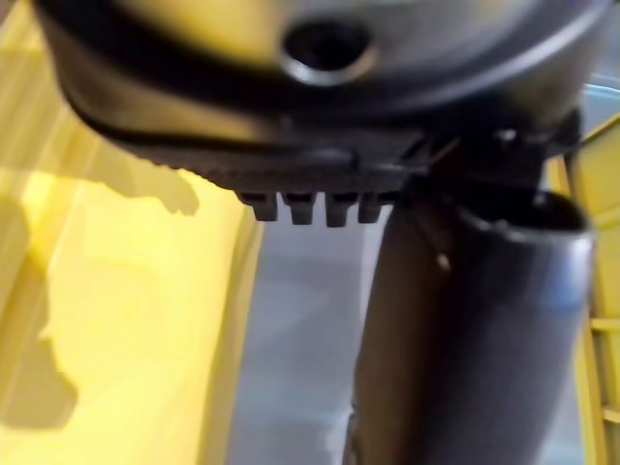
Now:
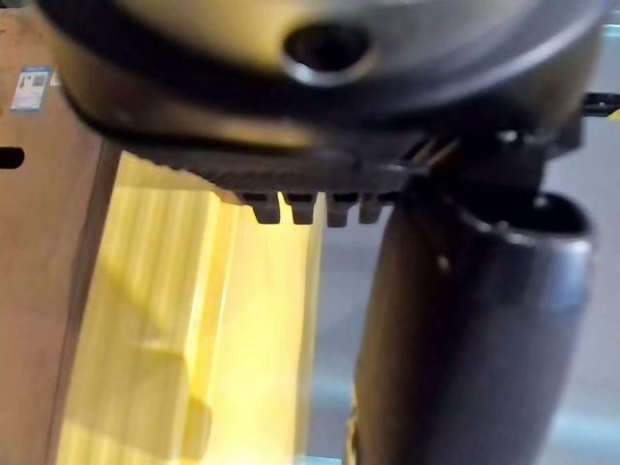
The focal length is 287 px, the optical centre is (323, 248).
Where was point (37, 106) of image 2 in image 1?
out of view
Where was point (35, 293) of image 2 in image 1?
out of view
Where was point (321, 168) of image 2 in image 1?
on the gripper
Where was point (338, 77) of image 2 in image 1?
moved
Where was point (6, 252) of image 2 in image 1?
out of view
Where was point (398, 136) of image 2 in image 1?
on the gripper
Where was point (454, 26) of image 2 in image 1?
moved
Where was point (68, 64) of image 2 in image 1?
on the gripper
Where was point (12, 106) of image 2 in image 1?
out of view
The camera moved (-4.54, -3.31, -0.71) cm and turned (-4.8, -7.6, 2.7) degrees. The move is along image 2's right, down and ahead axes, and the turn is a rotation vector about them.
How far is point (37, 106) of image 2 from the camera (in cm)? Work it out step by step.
Match in image 1: out of view, so can't triangulate
Depth by eye: about 29.3 cm
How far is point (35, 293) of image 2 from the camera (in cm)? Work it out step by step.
Match in image 1: out of view, so can't triangulate
Depth by eye: about 27.8 cm
